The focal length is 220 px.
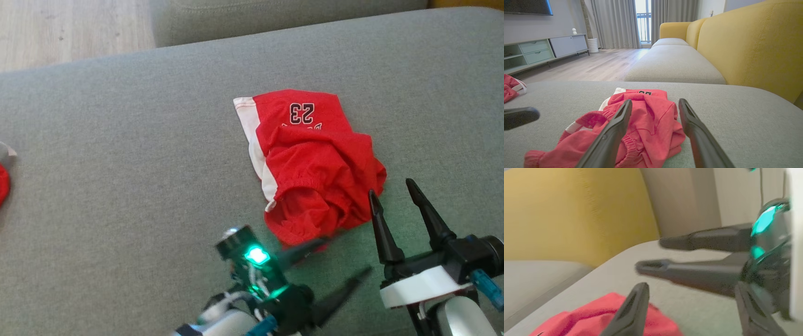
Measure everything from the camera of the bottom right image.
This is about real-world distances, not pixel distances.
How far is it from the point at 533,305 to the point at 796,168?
634mm

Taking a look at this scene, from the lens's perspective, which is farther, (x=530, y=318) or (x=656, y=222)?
(x=656, y=222)

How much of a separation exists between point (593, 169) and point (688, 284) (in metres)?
0.666

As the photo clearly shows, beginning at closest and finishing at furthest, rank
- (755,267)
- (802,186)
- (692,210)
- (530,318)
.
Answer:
(802,186), (755,267), (530,318), (692,210)

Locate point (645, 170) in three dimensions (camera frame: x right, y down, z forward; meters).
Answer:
(-0.027, -0.315, 0.896)

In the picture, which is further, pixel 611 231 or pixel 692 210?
pixel 692 210

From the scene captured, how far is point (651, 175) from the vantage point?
0.891m

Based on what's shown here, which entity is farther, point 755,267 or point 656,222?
point 656,222

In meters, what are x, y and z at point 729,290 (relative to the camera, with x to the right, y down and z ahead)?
(0.044, 0.022, 0.119)

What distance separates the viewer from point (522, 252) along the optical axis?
1.029m

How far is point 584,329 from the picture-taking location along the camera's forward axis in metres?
0.204

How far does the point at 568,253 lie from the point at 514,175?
1.118 feet

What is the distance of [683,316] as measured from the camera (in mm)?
285

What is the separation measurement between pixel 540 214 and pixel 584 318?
70.7 cm

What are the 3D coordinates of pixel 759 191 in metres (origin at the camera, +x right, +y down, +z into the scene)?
(0.464, -0.272, 0.921)

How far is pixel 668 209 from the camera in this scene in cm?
91.9

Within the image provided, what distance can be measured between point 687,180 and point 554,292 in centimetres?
57.6

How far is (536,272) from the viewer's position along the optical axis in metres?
0.734

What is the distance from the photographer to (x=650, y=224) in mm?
911

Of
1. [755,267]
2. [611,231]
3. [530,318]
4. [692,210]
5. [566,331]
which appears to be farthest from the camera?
[692,210]

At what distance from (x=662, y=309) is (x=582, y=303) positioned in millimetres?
159

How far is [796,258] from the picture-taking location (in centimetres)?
8.4

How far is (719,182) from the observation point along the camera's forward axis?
1.004 m
